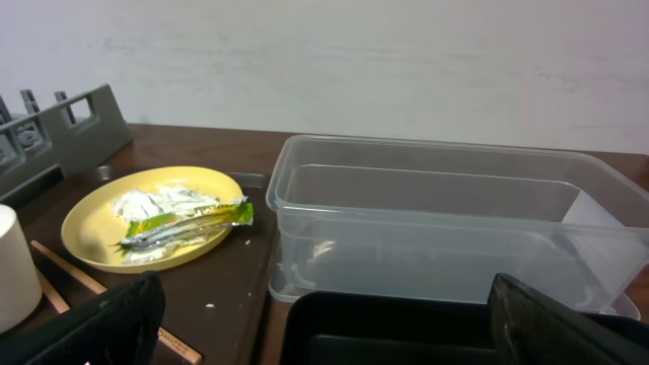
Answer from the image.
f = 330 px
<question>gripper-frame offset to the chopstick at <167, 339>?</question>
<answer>0.120 meters to the left / 0.145 meters down / 0.107 meters forward</answer>
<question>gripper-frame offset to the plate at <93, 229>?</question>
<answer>0.248 meters to the left / 0.124 meters down / 0.226 meters forward</answer>
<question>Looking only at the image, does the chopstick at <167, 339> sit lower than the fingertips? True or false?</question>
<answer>true</answer>
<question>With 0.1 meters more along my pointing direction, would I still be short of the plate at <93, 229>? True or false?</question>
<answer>true</answer>
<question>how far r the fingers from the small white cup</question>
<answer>0.285 meters</answer>
